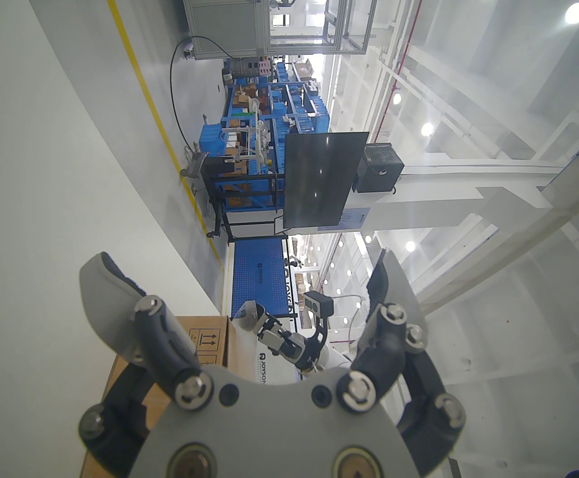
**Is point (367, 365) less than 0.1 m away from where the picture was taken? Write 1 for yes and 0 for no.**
1

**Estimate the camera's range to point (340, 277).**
5.983 m.

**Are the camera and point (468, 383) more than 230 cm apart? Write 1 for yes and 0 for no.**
1

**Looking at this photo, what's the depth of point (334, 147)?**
2.120 m.

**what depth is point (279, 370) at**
2.837 m.

